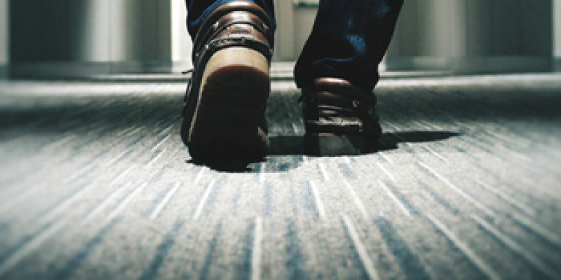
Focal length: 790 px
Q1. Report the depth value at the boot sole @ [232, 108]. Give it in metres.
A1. 0.973 metres

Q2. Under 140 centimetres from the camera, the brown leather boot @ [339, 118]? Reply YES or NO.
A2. YES

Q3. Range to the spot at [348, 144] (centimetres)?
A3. 109.9 centimetres

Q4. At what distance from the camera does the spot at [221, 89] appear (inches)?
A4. 37.8 inches

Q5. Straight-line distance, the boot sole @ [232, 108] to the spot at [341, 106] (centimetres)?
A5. 19.9 centimetres

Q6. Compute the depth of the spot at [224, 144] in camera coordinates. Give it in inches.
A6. 40.0 inches

